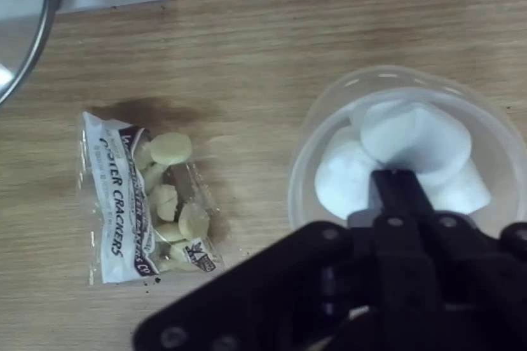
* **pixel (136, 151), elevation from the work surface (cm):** 2.3
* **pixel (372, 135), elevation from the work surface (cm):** 6.4
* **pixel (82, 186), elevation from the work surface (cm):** 0.0
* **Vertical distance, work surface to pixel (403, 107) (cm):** 6.1
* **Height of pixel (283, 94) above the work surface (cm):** 0.0
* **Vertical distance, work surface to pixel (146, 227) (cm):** 3.1
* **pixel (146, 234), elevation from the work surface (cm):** 3.1
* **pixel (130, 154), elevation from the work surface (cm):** 2.3
